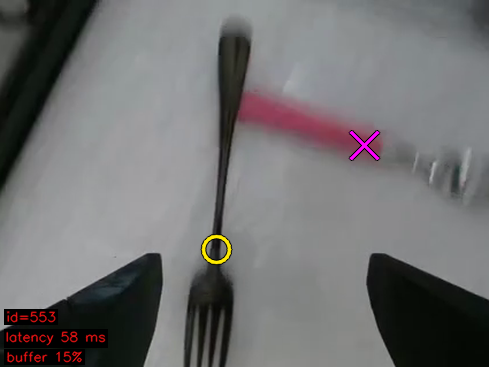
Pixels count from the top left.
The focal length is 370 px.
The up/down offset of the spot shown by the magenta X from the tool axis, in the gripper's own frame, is 0.017m up.
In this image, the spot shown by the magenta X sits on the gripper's right.
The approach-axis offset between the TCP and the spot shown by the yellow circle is 0.095m.
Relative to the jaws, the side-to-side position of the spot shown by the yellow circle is 0.018m to the left.
